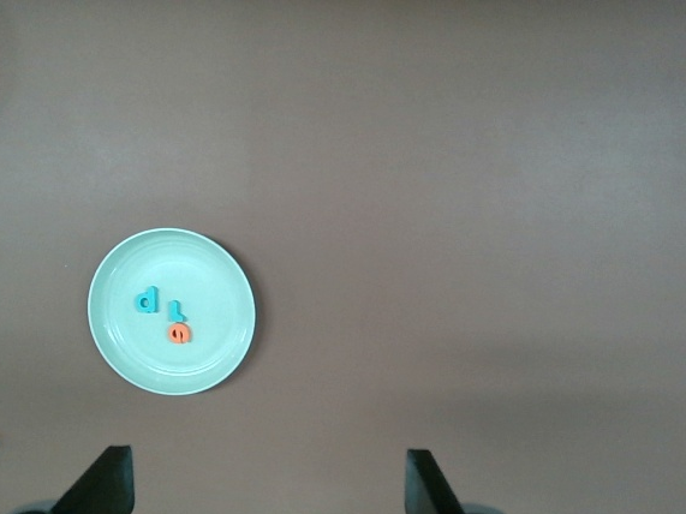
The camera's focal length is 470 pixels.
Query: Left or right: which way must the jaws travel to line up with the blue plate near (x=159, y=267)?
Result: left
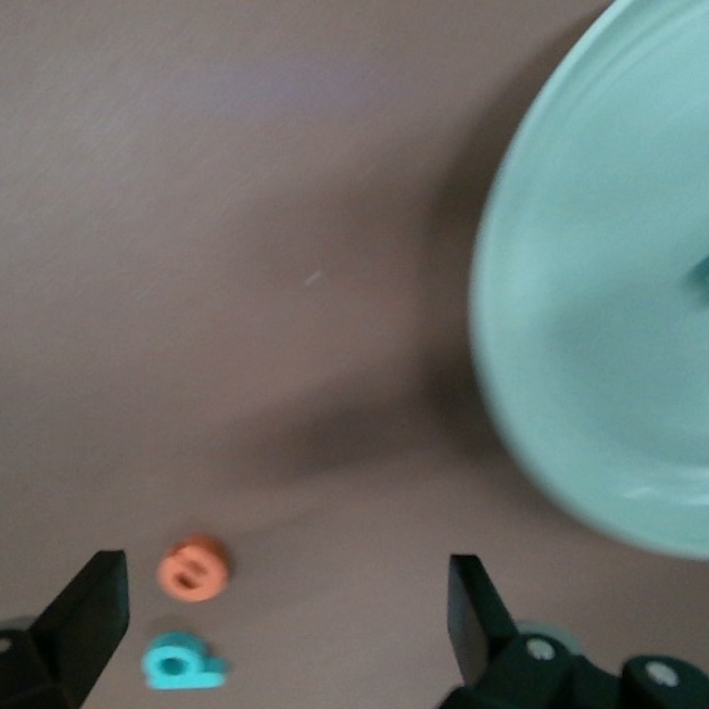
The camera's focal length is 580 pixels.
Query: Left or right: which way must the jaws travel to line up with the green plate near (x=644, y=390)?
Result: right
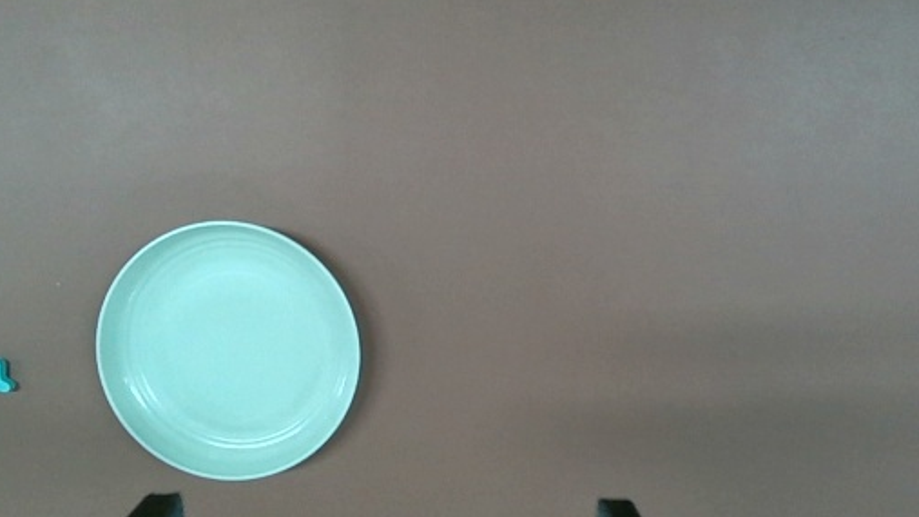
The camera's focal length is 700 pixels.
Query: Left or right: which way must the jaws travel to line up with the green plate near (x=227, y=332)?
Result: left
